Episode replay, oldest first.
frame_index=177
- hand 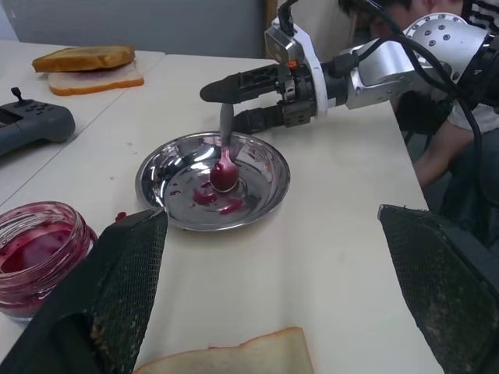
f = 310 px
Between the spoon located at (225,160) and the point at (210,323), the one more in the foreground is the point at (210,323).
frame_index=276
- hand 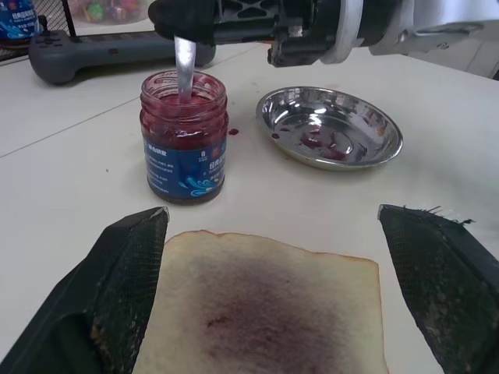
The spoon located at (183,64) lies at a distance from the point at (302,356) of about one hundred seventy-two millimetres.
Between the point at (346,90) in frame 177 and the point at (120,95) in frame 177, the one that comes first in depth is the point at (346,90) in frame 177.
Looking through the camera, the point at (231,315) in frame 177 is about two hundred nine millimetres away.
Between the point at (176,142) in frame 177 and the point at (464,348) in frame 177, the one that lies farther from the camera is the point at (176,142) in frame 177.
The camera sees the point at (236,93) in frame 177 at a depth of two hundred ninety-six millimetres.
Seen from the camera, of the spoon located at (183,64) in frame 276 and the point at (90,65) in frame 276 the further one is the point at (90,65) in frame 276.
